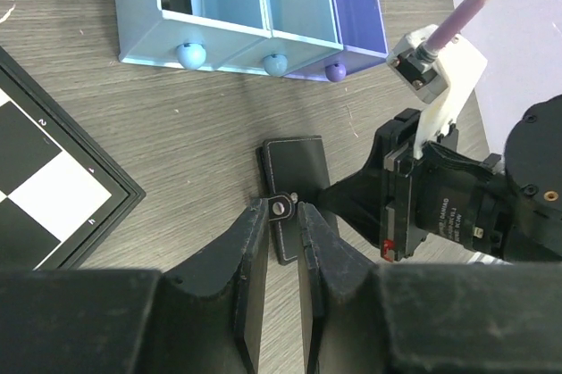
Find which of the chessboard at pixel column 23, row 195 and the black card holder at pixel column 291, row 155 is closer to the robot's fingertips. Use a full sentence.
Between the chessboard at pixel column 23, row 195 and the black card holder at pixel column 291, row 155, the end effector is closest to the chessboard.
